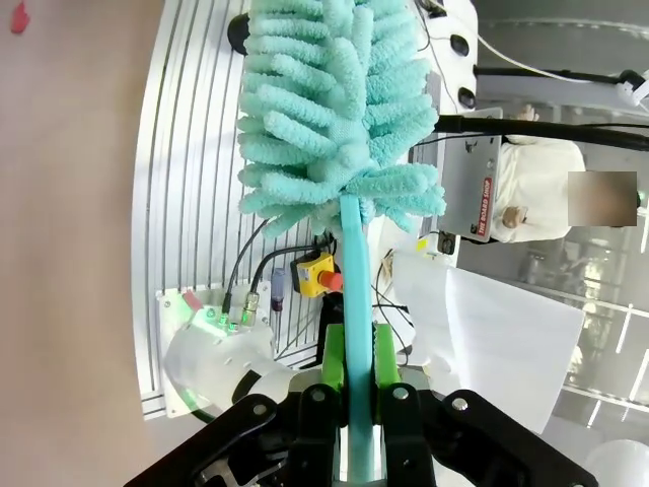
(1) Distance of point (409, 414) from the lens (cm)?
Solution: Roughly 9.1 cm.
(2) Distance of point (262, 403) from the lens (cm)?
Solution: Roughly 9.9 cm.
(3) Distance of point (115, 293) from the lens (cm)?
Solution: Roughly 36.7 cm.
